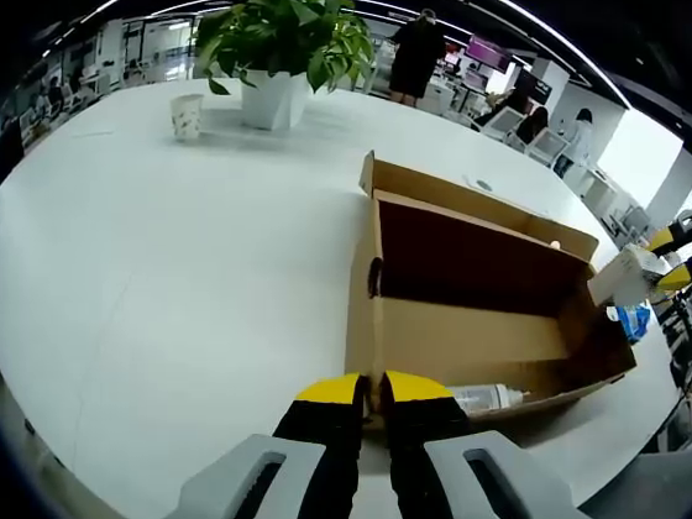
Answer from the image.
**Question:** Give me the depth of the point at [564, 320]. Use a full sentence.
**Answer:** The photo places the point at [564, 320] at a depth of 24.8 cm.

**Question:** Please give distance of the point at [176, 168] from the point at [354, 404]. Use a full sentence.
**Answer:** The distance from the point at [176, 168] to the point at [354, 404] is 42.3 cm.

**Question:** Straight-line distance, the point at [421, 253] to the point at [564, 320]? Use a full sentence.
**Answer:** Going straight from the point at [421, 253] to the point at [564, 320] covers 23.3 cm.

